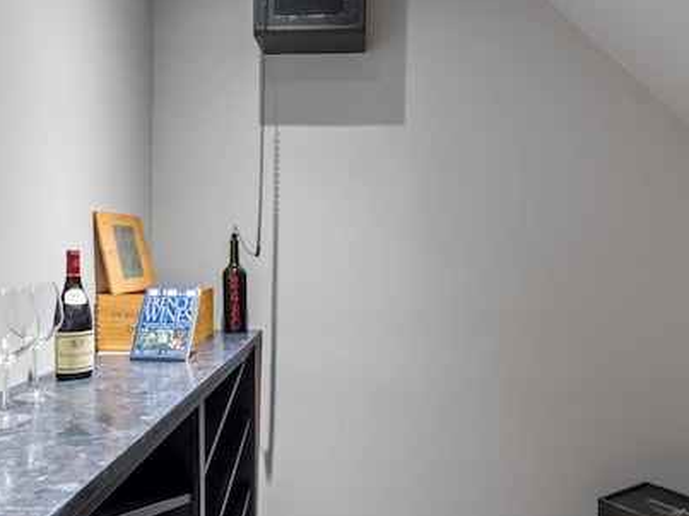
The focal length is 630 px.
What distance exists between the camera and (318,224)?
2445mm

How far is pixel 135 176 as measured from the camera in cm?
230

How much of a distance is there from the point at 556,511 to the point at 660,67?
1.68 meters

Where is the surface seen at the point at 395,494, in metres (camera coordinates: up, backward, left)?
(-0.91, -2.45, -0.20)

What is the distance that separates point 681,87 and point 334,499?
1.98m

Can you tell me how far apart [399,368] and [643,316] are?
0.95 m

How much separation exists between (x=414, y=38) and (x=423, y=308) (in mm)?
1045

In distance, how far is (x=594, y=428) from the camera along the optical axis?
2426mm

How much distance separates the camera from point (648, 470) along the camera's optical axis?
2.42 metres

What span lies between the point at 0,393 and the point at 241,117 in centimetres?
138

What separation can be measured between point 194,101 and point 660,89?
1.77 m

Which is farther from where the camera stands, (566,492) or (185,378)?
(566,492)

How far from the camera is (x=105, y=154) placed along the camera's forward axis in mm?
2028

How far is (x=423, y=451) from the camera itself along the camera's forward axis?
245cm

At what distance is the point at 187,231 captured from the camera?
97.2 inches

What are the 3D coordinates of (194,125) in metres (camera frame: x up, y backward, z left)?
(0.52, -2.46, 0.60)

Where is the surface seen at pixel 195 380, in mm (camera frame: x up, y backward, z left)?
(-305, -1573, 373)

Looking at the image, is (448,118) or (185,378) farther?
(448,118)

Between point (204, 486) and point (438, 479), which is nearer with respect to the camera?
point (204, 486)

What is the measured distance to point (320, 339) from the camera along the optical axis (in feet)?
8.06

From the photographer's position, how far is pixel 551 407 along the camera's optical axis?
7.98ft
